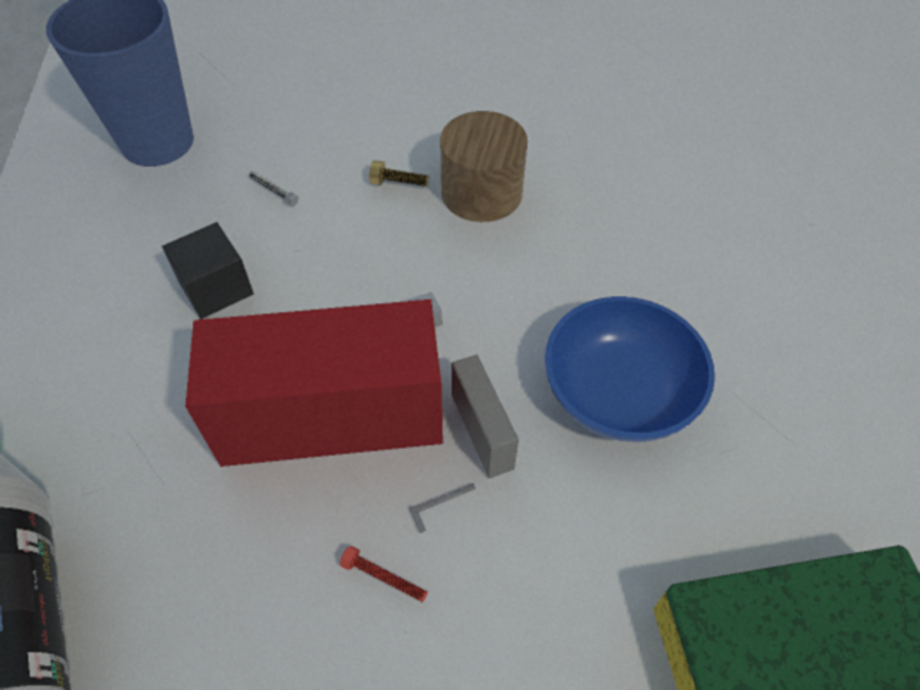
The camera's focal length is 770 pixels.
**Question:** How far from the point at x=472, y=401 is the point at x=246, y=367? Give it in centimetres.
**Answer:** 10.4 cm

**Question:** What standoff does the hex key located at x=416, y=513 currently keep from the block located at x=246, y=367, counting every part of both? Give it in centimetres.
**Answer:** 2.6 cm

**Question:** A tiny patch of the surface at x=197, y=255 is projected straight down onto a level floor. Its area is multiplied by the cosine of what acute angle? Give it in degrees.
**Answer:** 0 deg

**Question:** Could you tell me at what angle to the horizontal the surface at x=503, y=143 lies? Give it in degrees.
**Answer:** 0 deg

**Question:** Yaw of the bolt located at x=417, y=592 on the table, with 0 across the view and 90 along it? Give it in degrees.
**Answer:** 27 deg

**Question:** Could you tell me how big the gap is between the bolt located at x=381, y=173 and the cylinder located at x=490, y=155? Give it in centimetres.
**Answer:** 0.8 cm

